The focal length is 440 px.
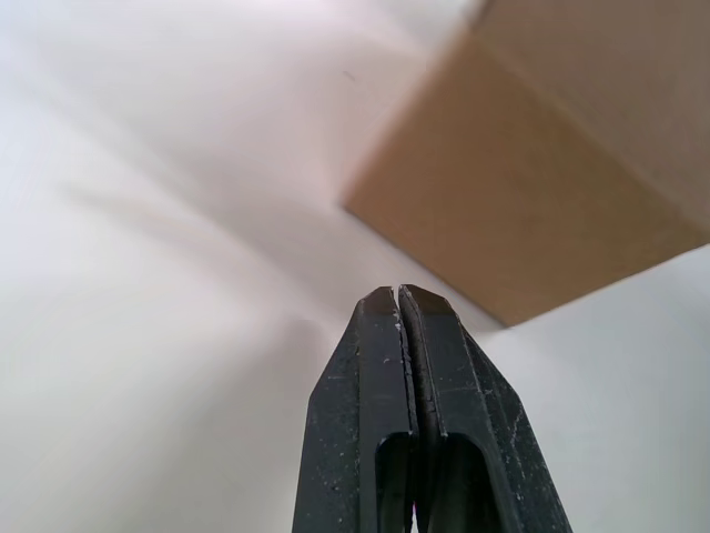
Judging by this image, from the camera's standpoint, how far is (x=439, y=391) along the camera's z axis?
0.199 ft

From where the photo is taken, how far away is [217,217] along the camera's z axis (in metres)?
0.11

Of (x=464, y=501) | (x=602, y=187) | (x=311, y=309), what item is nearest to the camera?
(x=464, y=501)

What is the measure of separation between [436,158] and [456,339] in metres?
0.04

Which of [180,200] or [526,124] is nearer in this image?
[526,124]

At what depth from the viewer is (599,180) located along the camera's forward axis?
0.08 m

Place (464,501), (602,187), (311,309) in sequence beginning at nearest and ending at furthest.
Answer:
(464,501) < (602,187) < (311,309)

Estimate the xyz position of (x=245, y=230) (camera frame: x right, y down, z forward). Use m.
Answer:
(-0.028, -0.009, 0.112)

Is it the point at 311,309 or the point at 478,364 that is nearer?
the point at 478,364

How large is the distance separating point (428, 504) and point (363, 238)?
0.249 ft

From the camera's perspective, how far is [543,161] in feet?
0.26

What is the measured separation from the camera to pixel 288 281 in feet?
0.36

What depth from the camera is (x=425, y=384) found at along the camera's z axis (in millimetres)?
63

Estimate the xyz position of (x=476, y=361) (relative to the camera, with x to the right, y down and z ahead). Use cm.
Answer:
(1.9, 1.5, 6.8)

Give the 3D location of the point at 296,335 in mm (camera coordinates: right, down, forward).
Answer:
(-14, 17, 106)

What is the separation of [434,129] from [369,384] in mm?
50

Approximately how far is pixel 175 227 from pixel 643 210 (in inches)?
3.93

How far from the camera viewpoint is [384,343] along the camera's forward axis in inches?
2.75

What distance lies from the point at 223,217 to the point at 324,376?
5.9 cm

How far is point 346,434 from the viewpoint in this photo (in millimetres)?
58

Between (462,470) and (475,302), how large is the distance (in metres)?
0.07

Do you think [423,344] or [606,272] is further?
[606,272]

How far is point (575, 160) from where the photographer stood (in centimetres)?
7.8
